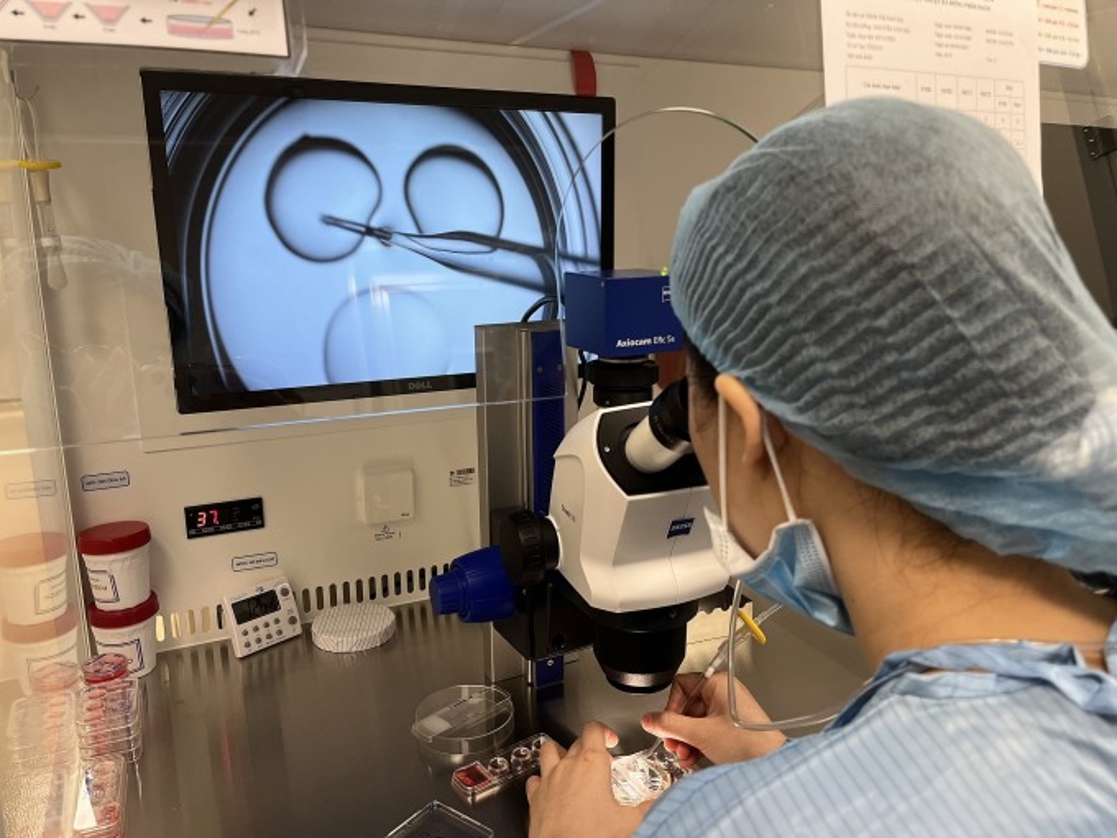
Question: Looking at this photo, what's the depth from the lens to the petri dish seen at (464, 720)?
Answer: Somewhere near 43.9 inches.

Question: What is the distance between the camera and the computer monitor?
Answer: 45.2 inches from the camera.

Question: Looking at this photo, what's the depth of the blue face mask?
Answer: 32.2 inches, roughly.

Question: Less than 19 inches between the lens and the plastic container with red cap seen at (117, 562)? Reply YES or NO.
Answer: NO.

